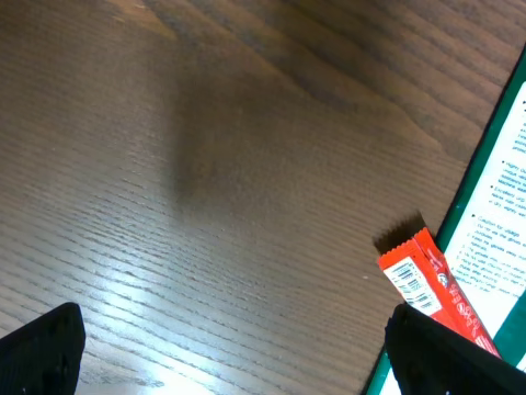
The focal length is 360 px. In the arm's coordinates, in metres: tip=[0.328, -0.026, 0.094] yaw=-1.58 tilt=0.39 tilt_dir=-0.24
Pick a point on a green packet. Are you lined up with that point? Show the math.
Green packet: at (509, 237)
Going straight down, the gripper lands at: (214, 244)
Gap right in the picture ≈ 0.162 m
Gap up in the picture ≈ 0.007 m
Picture right, in the arm's axes = (cos(yaw), sin(yaw)) = (cos(-1.58), sin(-1.58)) = (-0.009, -1.000)
Picture up, in the arm's axes = (-sin(yaw), cos(yaw)) = (1.000, -0.009)
Move = gap right × picture right + gap up × picture up = 0.162 × (-0.009, -1.000) + 0.007 × (1.000, -0.009) = (0.006, -0.162) m
New position = tip + move = (0.328, -0.026) + (0.006, -0.162) = (0.334, -0.188) m
Length of the move = √(0.006² + (-0.162)²) = 0.162 m
Lined up (within 0.02 m)? 0.162 ≥ 0.02, so no
